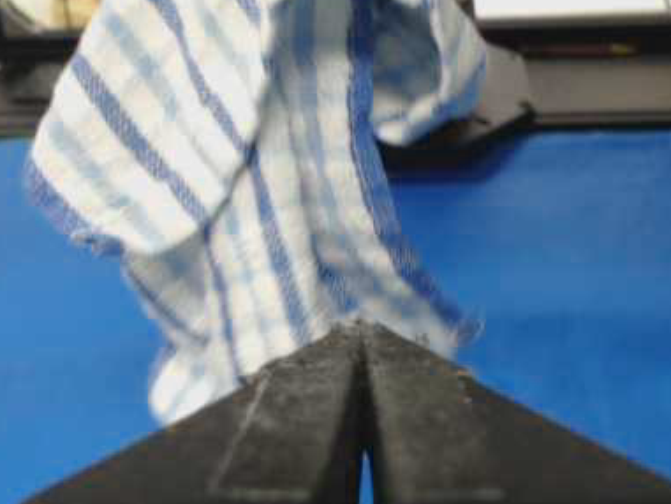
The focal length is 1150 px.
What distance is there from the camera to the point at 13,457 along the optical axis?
528 millimetres

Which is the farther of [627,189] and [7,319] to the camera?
[627,189]

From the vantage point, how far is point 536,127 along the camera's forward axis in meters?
0.768

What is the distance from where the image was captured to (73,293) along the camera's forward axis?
63.7cm

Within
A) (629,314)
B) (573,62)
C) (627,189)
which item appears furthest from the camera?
(573,62)

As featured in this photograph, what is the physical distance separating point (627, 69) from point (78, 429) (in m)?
0.521

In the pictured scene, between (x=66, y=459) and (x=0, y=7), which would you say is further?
(x=0, y=7)

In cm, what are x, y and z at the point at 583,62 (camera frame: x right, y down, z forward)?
(19.0, -14.5, 87.9)

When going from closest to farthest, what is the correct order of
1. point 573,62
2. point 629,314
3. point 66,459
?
point 66,459 → point 629,314 → point 573,62

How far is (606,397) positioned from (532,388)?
0.035 m

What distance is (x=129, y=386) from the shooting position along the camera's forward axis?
567 millimetres

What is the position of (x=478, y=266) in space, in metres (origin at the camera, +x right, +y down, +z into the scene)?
(0.080, 0.008, 0.642)

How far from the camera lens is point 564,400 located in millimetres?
544

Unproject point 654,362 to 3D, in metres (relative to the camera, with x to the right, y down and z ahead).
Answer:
(0.159, 0.055, 0.565)

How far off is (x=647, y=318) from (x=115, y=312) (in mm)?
283

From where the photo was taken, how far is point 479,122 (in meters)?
0.744

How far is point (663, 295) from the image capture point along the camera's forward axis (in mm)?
612

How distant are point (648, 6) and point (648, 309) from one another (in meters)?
0.543

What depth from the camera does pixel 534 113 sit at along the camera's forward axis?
2.508 feet

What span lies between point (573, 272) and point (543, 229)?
0.046m

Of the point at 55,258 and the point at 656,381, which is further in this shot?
the point at 55,258

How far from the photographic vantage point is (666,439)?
1.701 ft

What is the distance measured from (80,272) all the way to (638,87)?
0.432m
